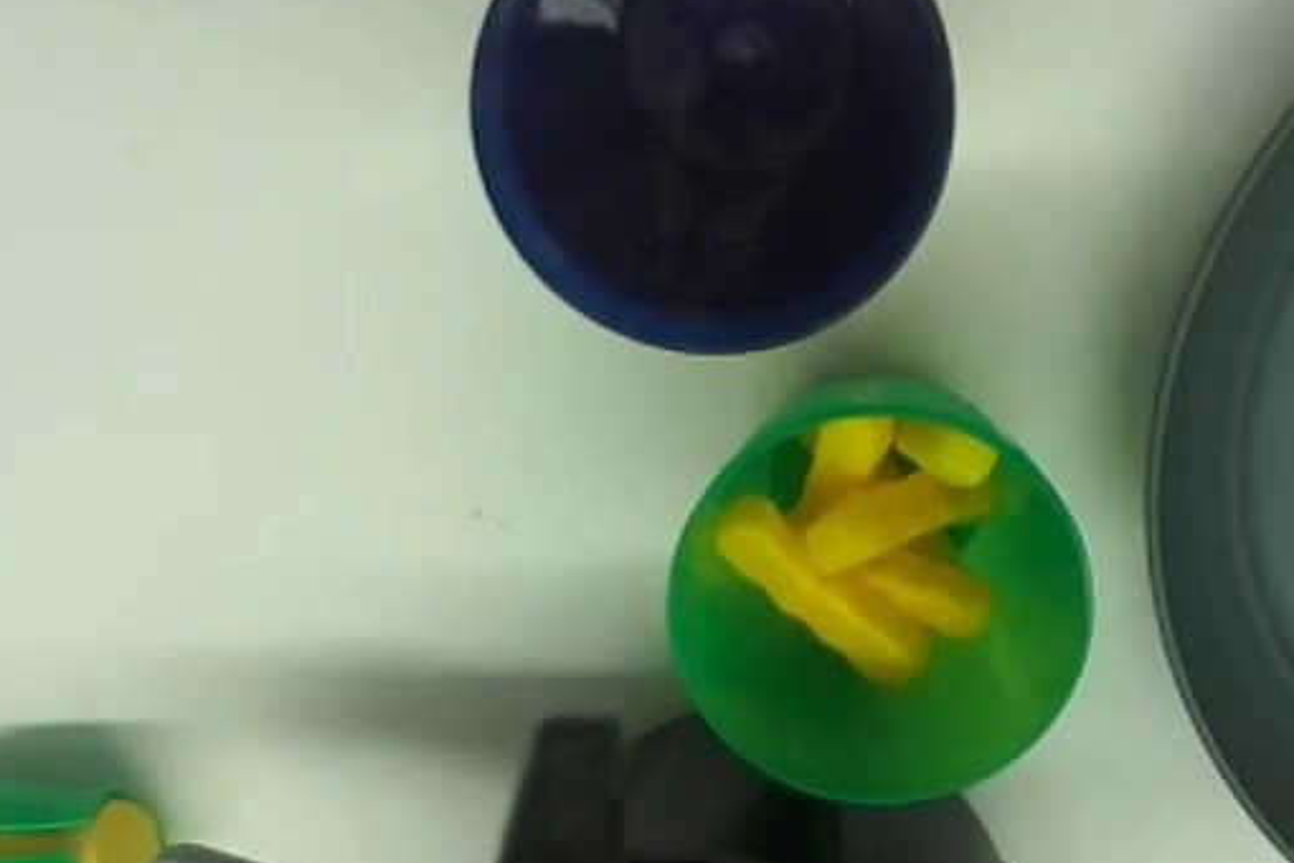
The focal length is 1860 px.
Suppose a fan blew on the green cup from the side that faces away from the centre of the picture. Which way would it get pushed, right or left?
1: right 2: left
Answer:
2
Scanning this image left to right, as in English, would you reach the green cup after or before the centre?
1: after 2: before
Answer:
1
